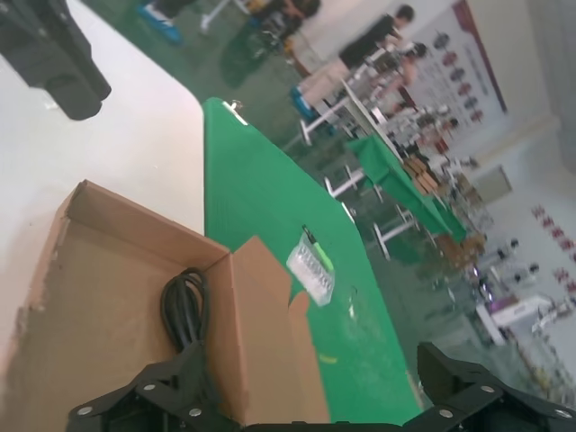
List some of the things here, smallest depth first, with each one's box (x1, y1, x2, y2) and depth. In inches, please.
- cardboard box: [0, 182, 329, 432]; 12.0 in
- black coiled cable: [161, 268, 209, 352]; 14.1 in
- clear plastic package: [287, 234, 335, 307]; 25.8 in
- green marker pen: [302, 225, 335, 273]; 28.8 in

